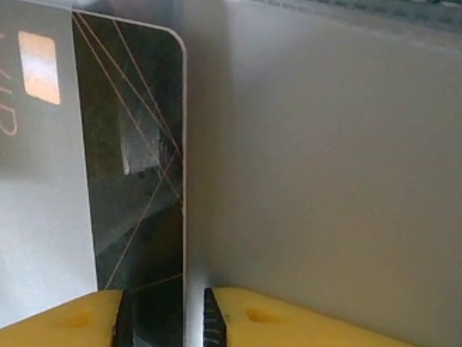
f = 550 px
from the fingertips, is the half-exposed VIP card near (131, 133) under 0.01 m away No
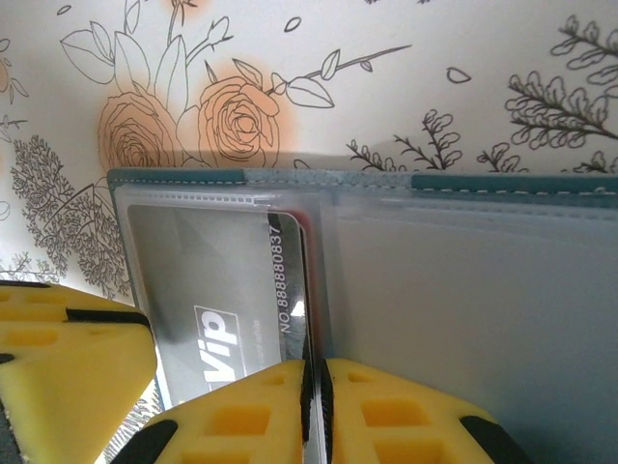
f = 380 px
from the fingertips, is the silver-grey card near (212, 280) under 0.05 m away Yes
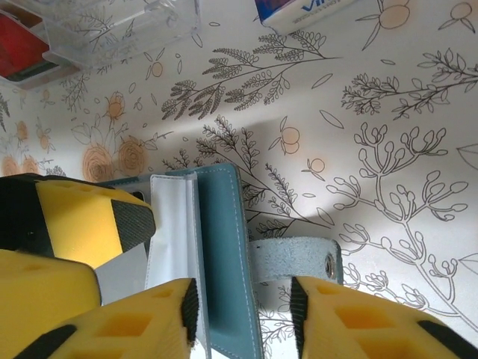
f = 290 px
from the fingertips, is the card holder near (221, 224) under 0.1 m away Yes
